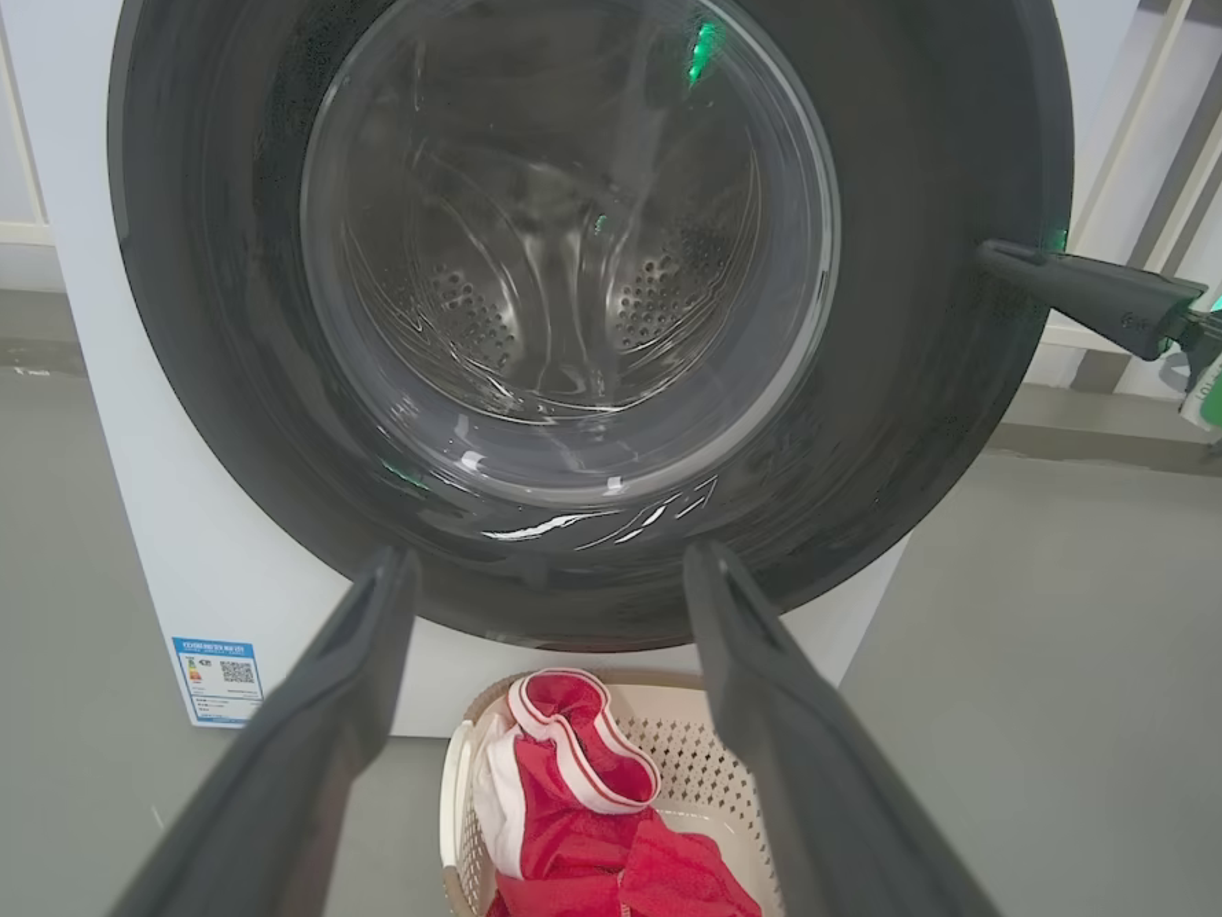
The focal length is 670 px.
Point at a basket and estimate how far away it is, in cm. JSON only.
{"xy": [705, 803], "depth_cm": 58.4}
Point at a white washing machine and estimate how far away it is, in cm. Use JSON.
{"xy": [540, 315], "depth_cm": 46.2}
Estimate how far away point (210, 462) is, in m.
0.464
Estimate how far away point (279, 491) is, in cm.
43.7
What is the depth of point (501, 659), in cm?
56.3
